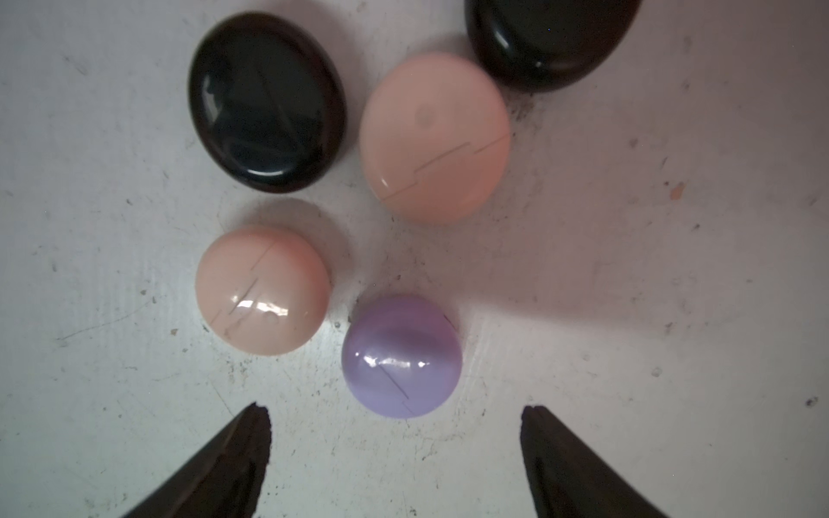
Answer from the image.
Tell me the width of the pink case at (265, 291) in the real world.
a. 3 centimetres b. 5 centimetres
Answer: b
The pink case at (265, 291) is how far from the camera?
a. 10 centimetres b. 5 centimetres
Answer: a
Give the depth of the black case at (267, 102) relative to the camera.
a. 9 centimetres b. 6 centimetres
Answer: a
